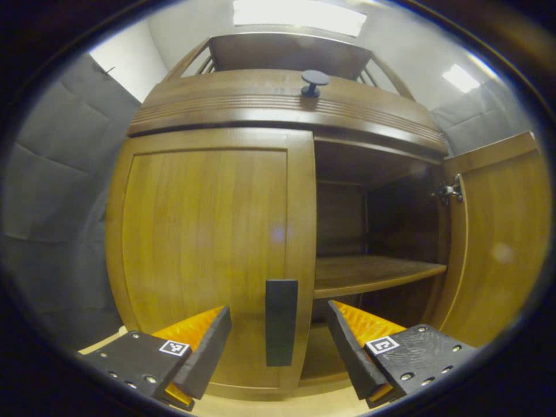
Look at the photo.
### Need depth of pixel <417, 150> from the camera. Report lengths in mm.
257 mm

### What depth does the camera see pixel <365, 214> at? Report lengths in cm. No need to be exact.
60 cm

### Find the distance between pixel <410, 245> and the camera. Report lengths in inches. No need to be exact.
15 in

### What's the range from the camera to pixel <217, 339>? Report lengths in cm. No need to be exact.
10 cm

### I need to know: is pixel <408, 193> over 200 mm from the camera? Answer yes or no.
yes

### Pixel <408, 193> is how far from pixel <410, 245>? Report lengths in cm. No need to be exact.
15 cm

